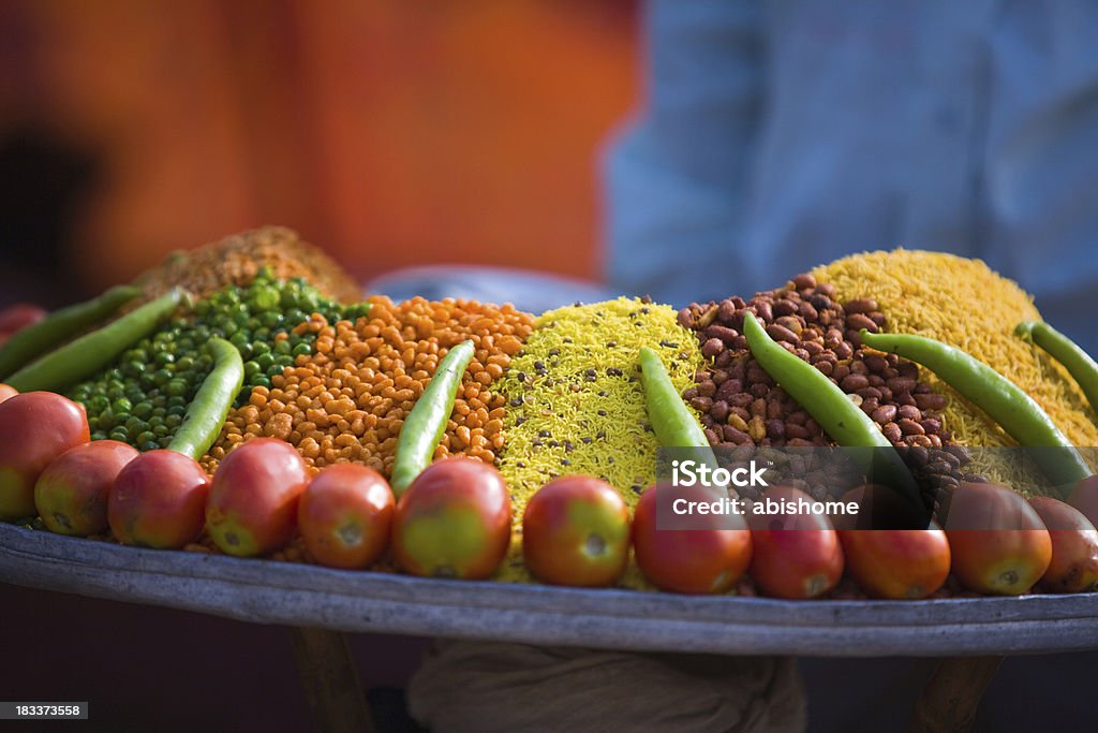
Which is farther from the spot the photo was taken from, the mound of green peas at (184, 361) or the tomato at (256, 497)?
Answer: the mound of green peas
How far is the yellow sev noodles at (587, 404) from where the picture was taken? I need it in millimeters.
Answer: 589 mm
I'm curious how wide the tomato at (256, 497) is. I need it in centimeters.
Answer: 5 cm
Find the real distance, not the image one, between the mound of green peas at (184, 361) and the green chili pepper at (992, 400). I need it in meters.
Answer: 0.39 m
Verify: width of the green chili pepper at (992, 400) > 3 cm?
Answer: nope
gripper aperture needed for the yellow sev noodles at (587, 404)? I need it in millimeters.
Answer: 77 mm
